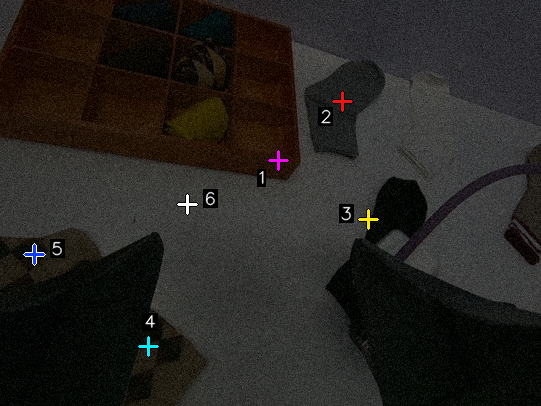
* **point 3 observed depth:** 49 centimeters
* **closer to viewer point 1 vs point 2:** point 1
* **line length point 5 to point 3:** 41 centimeters
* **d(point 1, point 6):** 13 centimeters
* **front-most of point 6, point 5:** point 5
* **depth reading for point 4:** 32 centimeters
